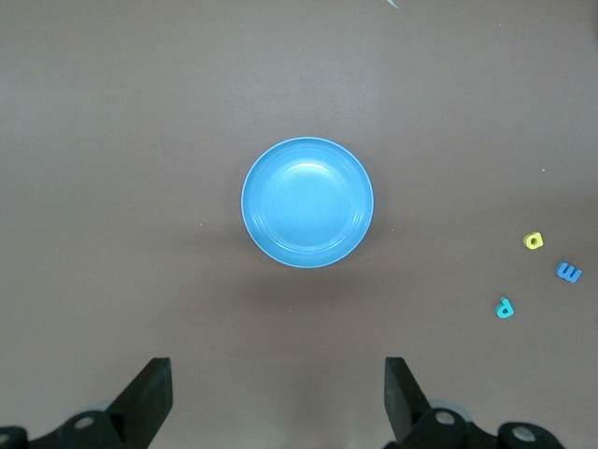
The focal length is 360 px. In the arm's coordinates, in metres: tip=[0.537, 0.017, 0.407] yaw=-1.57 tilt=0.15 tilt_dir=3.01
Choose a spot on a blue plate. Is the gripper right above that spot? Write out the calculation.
Blue plate: pixel (308, 194)
Going straight down, the gripper lands at: (300, 206)
Offset right in the picture ≈ 0.013 m
Offset up in the picture ≈ 0.020 m
Picture right, in the arm's axes = (cos(yaw), sin(yaw)) = (cos(-1.57), sin(-1.57)) = (0.001, -1.000)
Picture up, in the arm's axes = (-sin(yaw), cos(yaw)) = (1.000, 0.001)
Move = offset right × picture right + offset up × picture up = 0.013 × (0.001, -1.000) + 0.020 × (1.000, 0.001) = (0.020, -0.013) m
Target = tip + move = (0.537, 0.017) + (0.020, -0.013) = (0.557, 0.004) m
Distance to move = √(0.020² + (-0.013)²) = 0.024 m
Lined up (within 0.02 m)? 0.024 ≥ 0.02, so no
